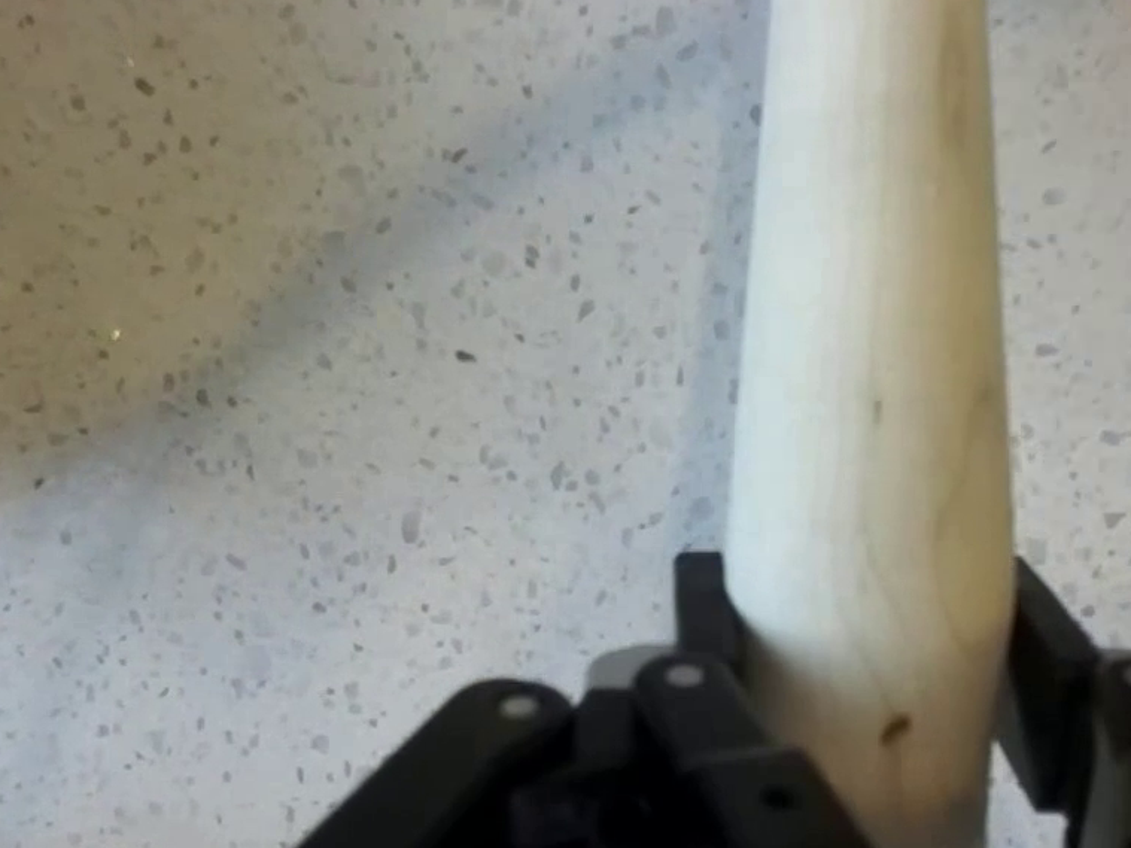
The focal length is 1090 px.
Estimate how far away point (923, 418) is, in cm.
15.3
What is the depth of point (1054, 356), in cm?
21.4
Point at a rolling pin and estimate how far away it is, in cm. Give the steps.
Pixel: (872, 345)
Opposite edges: (735, 423), (1008, 423)
Size in the image = 1008 - 735 = 273 px
Real size ≈ 4.0 cm
Depth = focal length * real size / size in the image = 1090 * 4.0 / 273 = 16.0 cm
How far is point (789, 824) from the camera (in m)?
0.09
